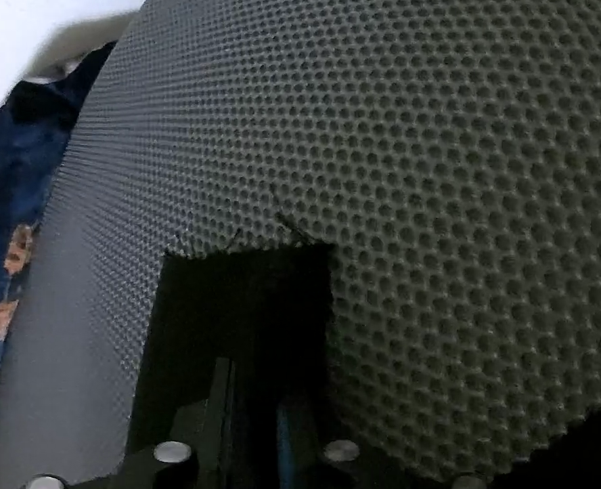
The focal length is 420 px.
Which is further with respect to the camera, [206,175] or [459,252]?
[206,175]

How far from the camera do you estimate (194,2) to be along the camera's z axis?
229 millimetres

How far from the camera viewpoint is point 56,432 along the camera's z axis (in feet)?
0.890

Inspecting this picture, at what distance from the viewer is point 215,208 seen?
17.7 cm

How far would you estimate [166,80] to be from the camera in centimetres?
23.0

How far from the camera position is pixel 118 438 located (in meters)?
0.204

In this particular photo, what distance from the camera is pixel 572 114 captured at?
9.0 centimetres

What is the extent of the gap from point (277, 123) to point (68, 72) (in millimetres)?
257

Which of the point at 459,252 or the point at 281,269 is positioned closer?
the point at 459,252

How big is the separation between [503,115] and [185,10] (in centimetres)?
21.6

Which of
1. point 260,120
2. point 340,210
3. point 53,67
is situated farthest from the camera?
point 53,67

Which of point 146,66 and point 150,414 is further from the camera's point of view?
point 146,66

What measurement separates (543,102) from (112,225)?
0.236 meters

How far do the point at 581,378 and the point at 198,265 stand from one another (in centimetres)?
13.4

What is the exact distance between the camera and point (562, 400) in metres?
0.082

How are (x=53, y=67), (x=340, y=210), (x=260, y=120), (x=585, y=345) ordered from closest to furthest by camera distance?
(x=585, y=345) → (x=340, y=210) → (x=260, y=120) → (x=53, y=67)

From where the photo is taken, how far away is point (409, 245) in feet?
0.386

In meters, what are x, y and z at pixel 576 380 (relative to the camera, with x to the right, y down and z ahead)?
(0.068, 0.031, 0.081)

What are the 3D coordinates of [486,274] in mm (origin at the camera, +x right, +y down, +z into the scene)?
(49, 7, 102)

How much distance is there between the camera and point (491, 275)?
0.101 meters

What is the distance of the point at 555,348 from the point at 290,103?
12.7 cm

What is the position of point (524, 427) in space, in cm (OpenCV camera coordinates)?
(5.7, 4.4, 8.7)

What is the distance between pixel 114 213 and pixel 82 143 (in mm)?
107
